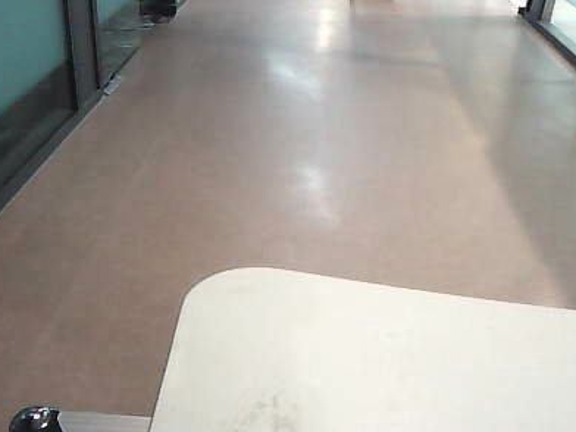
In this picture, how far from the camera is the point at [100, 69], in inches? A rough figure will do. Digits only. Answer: 109
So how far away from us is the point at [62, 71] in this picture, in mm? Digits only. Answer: 2390
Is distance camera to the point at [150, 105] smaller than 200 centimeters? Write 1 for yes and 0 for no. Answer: 0
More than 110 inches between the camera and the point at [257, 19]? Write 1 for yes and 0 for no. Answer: 1
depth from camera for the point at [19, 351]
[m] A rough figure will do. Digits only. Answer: 1.45
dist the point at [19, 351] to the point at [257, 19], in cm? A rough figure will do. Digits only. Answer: 307
